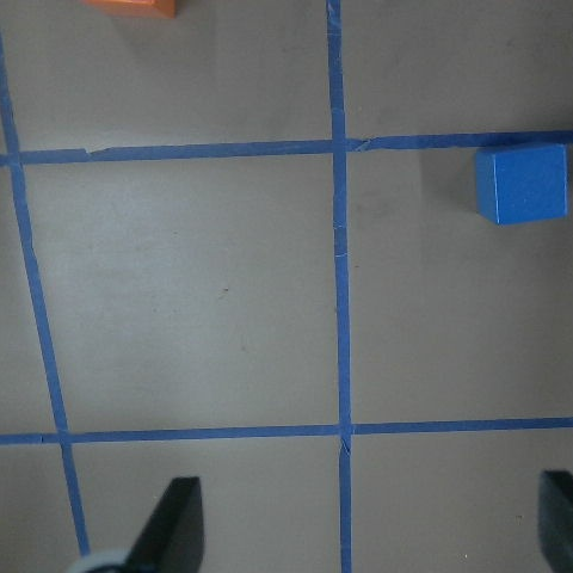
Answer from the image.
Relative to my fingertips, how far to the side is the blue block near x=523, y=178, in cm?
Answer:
Right: 12.0 cm.
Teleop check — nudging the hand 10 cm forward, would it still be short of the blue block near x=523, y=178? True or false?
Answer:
True.
